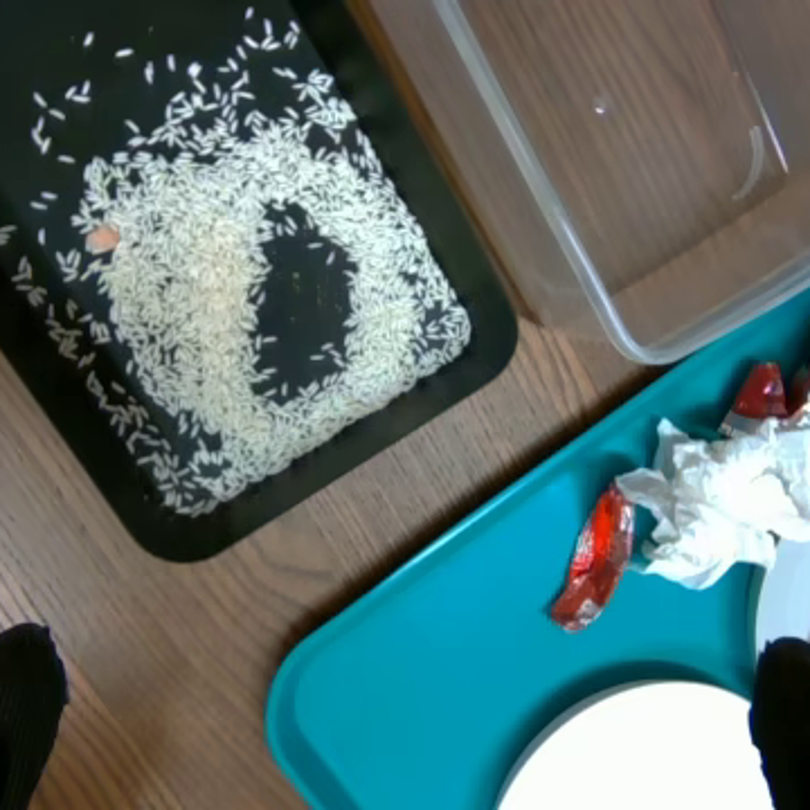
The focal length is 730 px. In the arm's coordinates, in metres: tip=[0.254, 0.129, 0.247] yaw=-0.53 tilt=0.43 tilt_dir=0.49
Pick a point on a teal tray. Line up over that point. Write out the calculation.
Teal tray: pixel (419, 689)
Where the gripper would land: (282, 428)
Error right in the image: about 0.067 m
Error up in the image: about -0.134 m
Image right, in the arm's axes = (cos(yaw), sin(yaw)) = (cos(-0.53), sin(-0.53)) = (0.863, -0.506)
Image up, in the arm's axes = (-sin(yaw), cos(yaw)) = (0.506, 0.863)
Move = error right * image right + error up * image up = 0.067 * (0.863, -0.506) + (-0.134) * (0.506, 0.863) = (-0.010, -0.150) m
Goal = tip + move = (0.254, 0.129) + (-0.010, -0.150) = (0.244, -0.021) m
Length of the move = sqrt((-0.010)^2 + (-0.150)^2) = 0.150 m
Lined up before the move (within 0.02 m)? 0.150 >= 0.02, so no
